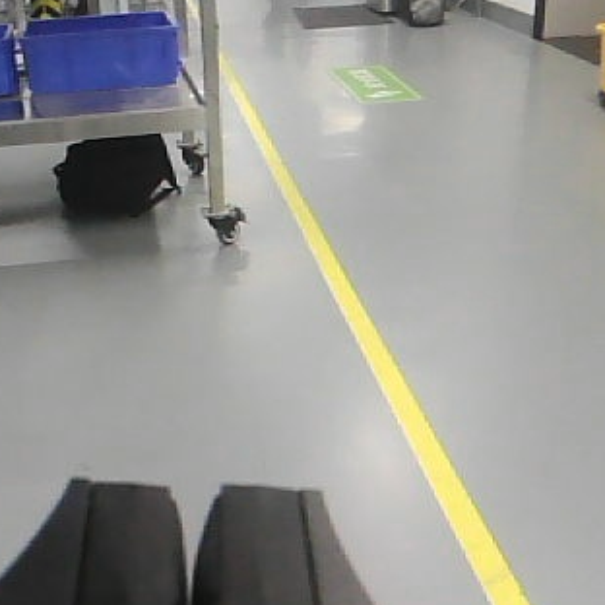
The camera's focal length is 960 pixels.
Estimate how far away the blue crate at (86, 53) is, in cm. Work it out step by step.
True size: about 43.9 cm
Opposite edges: (25, 58), (178, 47)
Size in the image = sqrt((178 - 25)^2 + (58 - 47)^2) = 153 px
Distance = focal length * true size / size in the image = 960 * 43.9 / 153 = 275.5 cm
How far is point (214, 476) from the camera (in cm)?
168.3
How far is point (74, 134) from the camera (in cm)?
249.5
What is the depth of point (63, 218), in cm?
291.5
